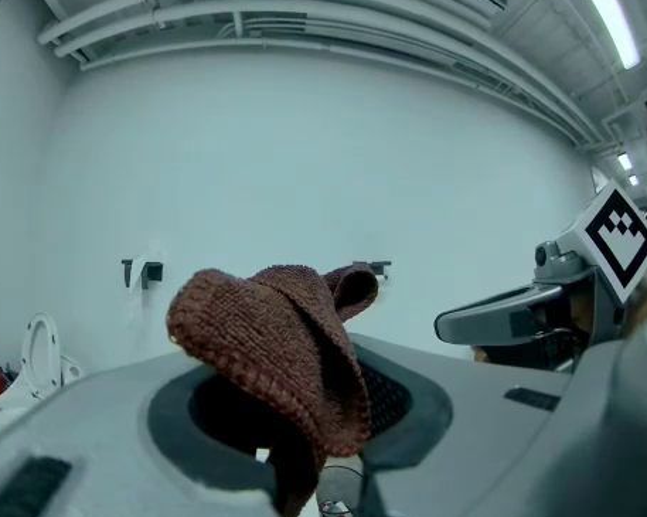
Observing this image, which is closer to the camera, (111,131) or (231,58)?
(111,131)

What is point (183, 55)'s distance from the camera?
0.864 m

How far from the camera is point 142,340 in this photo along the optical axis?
852mm

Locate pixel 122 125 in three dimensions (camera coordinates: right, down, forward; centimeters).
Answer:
(-121.1, -78.5, 79.8)

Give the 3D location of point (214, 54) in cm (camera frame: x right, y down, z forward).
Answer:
(-69.1, -134.7, 91.5)

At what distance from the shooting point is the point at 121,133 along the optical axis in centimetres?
80.0

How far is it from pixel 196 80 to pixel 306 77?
712 millimetres

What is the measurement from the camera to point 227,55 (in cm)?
93.6

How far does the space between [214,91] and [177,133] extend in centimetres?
35.4

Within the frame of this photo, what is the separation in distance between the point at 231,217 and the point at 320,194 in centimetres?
47.1

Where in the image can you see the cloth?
[275, 343]

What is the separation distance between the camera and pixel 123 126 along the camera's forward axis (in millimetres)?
801

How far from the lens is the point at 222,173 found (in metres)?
0.957

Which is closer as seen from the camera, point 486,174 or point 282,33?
point 282,33

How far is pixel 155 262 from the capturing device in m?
0.818

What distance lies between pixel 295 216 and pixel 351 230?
0.304 m

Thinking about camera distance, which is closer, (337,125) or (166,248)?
(166,248)

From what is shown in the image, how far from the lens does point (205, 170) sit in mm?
936
